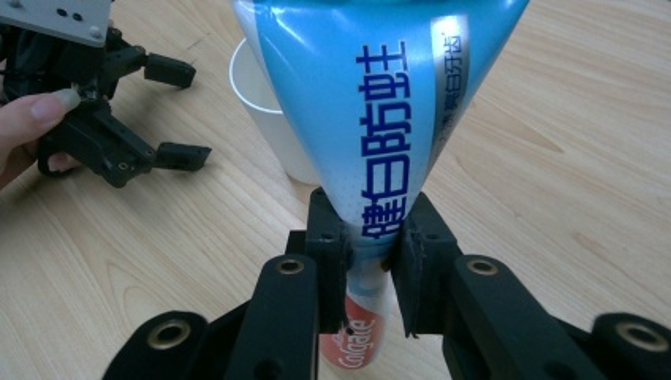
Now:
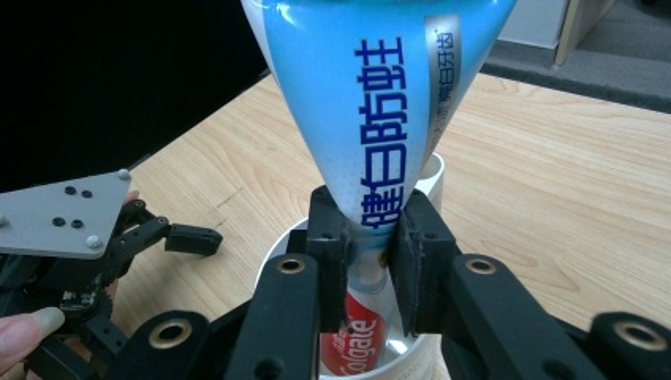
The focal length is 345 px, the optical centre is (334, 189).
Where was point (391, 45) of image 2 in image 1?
moved
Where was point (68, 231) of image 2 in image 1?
[72, 21]
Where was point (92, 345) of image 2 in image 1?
[101, 132]
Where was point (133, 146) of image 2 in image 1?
hidden
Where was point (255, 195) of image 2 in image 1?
[222, 38]
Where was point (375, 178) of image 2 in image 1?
moved
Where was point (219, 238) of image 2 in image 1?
[192, 70]
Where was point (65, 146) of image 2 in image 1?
out of view
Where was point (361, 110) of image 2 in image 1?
moved
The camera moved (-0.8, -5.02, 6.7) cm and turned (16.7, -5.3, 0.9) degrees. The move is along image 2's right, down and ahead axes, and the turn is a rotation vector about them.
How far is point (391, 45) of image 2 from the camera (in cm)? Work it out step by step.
Same point in image 1: it moved, so can't triangulate
Depth ≈ 5.9 cm
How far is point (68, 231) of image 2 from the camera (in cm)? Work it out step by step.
Same point in image 1: (72, 21)
Lens distortion: small
Without the rotation = (72, 21) rotated by (-16.7, 5.3, -0.9) degrees = (137, 142)
Disparity in y = 142 - 231 = -89 px
Pixels from centre = 142 - 189 = -47 px
Depth = (focal length · move down - pixels from centre · move ahead) / disparity = (345 · (-5.02) - (-47) · 6.7) / (-89) = (-1731.9 - (-314.9)) / (-89) = -1417 / (-89) = 15.9 cm
